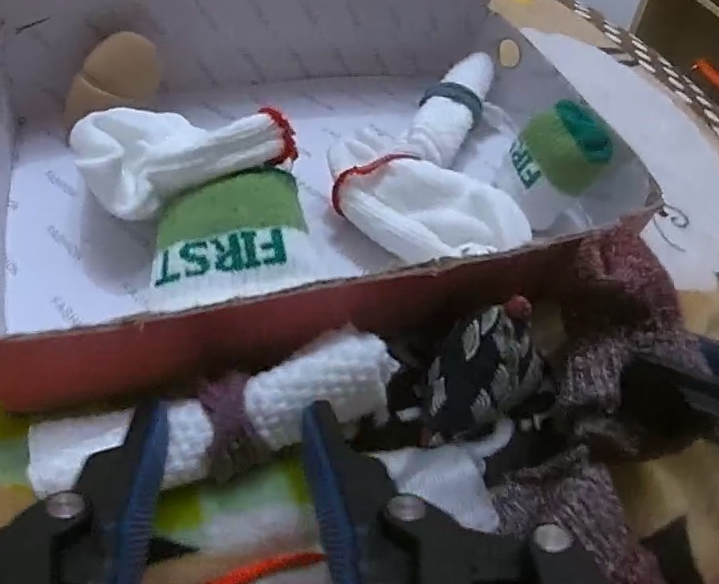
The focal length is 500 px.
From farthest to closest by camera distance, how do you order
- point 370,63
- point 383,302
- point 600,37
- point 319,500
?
point 600,37, point 370,63, point 383,302, point 319,500

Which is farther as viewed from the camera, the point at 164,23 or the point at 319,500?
the point at 164,23

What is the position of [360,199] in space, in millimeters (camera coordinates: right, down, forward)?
(1, -34, 182)

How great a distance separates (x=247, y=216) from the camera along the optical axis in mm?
148

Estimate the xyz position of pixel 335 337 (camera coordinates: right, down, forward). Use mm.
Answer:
(-6, 12, 135)

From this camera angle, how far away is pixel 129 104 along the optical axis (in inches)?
7.19

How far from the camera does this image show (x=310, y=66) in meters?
0.258

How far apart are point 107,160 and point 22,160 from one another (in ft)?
0.288

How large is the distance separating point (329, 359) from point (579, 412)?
3.22 inches

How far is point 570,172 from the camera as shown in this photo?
0.655ft

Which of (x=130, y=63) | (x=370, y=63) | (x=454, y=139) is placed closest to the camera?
(x=130, y=63)

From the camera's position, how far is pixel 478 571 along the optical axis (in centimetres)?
7.2

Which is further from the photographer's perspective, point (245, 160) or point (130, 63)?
point (130, 63)

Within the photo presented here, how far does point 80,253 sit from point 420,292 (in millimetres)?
123

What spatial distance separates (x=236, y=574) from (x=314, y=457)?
0.049m

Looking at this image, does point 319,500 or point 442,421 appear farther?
point 442,421

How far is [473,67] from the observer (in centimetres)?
25.2

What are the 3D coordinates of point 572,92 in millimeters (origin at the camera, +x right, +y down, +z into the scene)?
(123, -104, 236)

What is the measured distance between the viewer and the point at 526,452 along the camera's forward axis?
16.1 centimetres

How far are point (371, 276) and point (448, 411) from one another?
0.162 feet

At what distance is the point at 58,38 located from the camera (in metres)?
0.173

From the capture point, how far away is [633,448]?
0.137m

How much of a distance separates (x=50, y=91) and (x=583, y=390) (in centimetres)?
26.0
